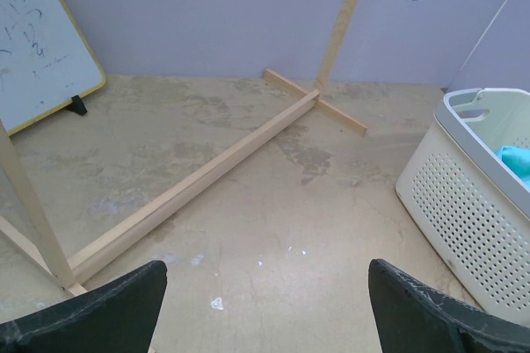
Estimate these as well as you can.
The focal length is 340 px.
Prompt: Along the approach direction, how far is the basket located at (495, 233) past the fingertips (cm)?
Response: 20.7

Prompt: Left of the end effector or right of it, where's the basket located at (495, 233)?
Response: right

